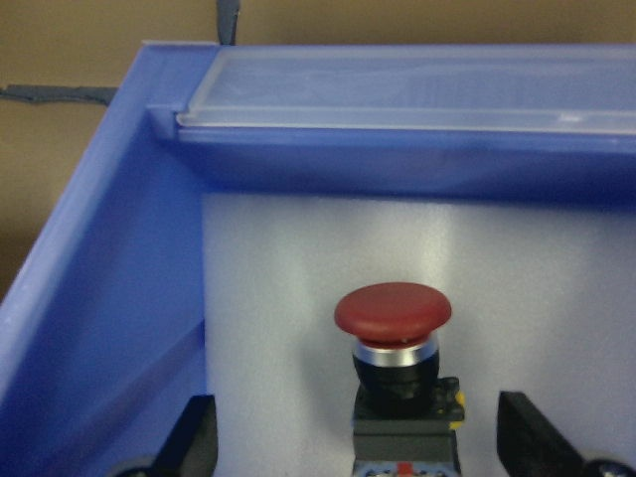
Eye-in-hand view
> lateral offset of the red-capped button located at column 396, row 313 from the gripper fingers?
It comes to 1.6 centimetres right.
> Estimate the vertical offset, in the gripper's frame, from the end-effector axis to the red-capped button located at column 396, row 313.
It's 3.0 centimetres up in the gripper's frame.
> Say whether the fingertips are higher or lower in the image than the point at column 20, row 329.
The fingertips are lower in the image.
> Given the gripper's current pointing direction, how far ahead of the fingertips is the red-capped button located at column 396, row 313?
Around 1.0 centimetres forward.
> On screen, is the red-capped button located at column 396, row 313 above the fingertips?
Yes.
